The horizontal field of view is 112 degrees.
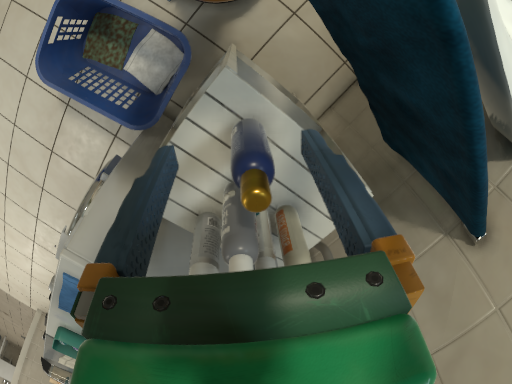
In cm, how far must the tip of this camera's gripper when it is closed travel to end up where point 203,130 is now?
23.6

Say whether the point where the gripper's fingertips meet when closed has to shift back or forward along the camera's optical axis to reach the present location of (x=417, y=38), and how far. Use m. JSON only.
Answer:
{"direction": "forward", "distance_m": 0.070}

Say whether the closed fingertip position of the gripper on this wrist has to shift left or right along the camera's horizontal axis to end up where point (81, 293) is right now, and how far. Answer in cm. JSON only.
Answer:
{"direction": "left", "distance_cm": 4.6}

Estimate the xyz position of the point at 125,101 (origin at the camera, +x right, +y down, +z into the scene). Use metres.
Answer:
(-0.513, -0.356, 0.904)

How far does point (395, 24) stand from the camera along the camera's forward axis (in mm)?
258

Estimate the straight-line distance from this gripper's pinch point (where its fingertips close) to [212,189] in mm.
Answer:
285

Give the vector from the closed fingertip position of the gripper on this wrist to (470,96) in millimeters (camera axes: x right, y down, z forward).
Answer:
(254, -80, 48)

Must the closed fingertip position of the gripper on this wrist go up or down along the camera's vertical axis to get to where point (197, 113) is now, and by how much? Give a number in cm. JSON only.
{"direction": "up", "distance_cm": 8.6}

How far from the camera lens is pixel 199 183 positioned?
1.423 feet

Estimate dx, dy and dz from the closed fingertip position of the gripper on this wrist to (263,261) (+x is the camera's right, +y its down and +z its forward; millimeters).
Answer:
(22, 125, 192)

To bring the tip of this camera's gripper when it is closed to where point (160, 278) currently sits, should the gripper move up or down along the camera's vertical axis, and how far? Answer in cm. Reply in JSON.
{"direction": "down", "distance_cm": 5.1}

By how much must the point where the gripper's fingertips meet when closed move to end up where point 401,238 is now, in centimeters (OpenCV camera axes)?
(6.0, 4.4, -8.8)

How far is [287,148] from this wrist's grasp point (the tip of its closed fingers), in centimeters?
25.4

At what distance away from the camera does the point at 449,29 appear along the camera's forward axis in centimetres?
17.5

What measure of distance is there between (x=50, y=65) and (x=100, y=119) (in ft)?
1.282

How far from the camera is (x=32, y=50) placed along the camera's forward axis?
31.76 inches

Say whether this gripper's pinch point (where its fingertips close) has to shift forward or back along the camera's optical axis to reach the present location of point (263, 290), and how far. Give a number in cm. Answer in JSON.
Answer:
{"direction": "back", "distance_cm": 10.7}

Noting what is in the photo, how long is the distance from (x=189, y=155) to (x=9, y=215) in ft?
6.506

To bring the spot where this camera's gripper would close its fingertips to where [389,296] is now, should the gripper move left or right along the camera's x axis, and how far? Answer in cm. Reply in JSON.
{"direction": "right", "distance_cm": 4.3}

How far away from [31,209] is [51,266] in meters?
0.629
